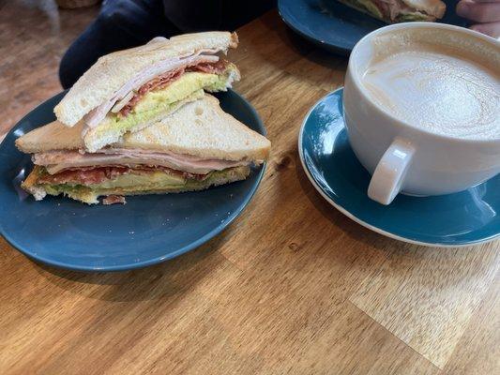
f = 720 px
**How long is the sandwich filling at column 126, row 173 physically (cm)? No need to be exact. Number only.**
13

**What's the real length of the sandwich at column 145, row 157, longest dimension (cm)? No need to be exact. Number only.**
14

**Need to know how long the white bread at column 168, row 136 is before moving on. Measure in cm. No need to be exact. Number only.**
15

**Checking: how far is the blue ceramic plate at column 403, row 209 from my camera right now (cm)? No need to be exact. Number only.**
41

